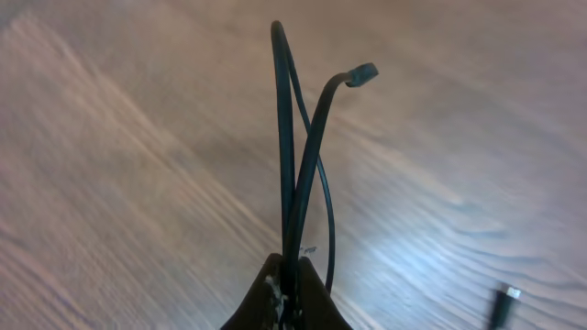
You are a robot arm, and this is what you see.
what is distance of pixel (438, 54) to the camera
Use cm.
26.8 cm.
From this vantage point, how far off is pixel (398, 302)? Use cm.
23.5 cm.
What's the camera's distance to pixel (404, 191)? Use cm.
25.1 cm.
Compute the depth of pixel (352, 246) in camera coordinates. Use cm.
24.7 cm.
